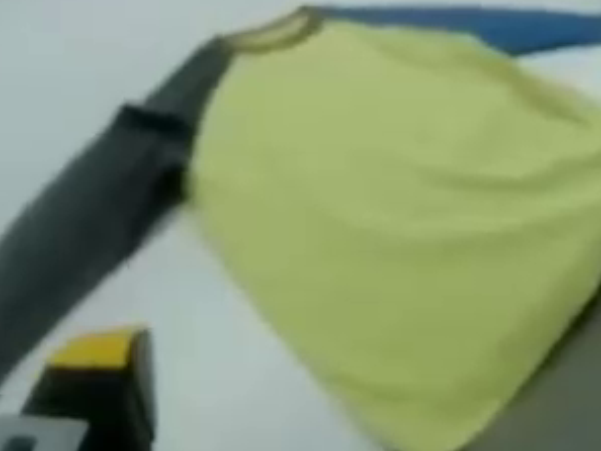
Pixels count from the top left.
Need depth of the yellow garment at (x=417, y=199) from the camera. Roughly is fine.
around 12 inches

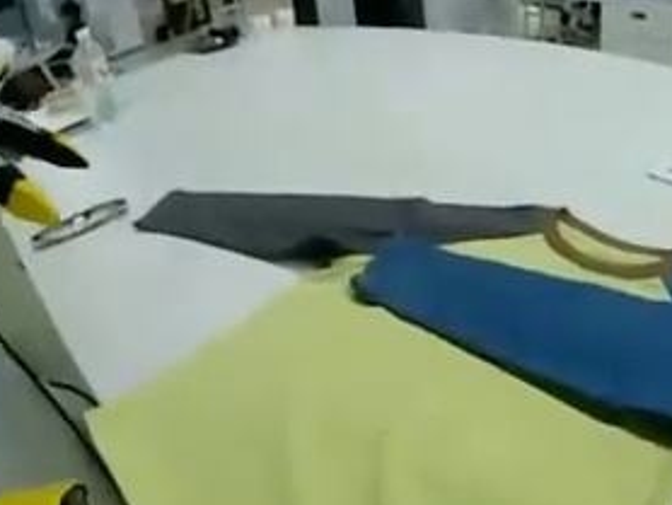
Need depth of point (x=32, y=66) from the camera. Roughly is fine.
around 166 inches

